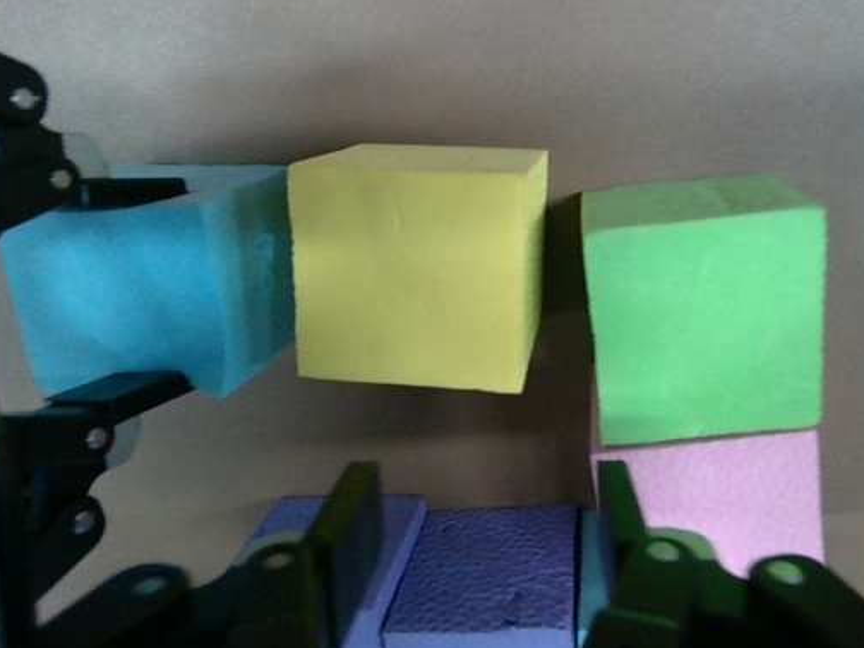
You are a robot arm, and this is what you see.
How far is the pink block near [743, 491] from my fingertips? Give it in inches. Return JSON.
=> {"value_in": 2.7}
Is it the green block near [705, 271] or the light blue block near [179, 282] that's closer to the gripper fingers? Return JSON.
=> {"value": "green block"}
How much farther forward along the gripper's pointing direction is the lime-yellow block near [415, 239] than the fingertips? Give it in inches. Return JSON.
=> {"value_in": 0.5}
